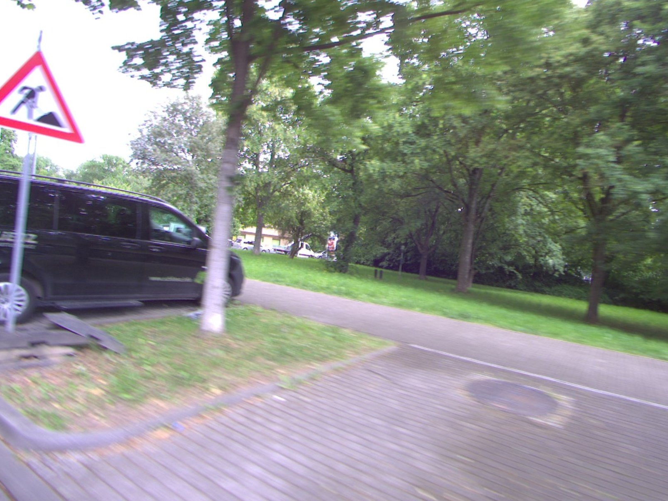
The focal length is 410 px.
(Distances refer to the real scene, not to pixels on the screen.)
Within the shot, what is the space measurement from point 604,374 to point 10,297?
798 centimetres

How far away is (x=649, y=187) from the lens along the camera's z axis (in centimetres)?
866

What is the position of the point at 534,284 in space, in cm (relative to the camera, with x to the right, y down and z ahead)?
(1810, 299, 3597)

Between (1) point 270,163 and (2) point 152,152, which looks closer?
(2) point 152,152

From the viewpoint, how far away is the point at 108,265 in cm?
632

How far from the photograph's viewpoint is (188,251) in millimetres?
7342

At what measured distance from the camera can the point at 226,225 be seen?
17.6ft

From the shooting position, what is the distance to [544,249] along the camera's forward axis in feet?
90.6

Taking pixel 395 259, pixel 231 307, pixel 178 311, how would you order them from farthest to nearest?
pixel 395 259, pixel 231 307, pixel 178 311

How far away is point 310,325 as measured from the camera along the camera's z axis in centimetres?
696

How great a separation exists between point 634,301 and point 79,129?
35.8m

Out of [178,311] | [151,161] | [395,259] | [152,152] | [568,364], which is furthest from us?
[395,259]

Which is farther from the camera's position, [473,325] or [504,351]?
[473,325]

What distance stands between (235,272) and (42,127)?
454 centimetres

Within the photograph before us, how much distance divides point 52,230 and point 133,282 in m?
1.30

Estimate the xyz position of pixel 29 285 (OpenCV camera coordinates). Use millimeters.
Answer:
(-3953, 442, 5644)

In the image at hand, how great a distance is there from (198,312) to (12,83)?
3888mm

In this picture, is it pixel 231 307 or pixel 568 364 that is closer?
pixel 568 364

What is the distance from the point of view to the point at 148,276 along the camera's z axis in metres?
6.78

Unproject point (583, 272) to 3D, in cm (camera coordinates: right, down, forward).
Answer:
(2250, 188, 3573)

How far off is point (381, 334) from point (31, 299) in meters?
4.94

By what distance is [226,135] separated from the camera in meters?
5.32

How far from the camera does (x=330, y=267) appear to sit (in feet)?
83.6
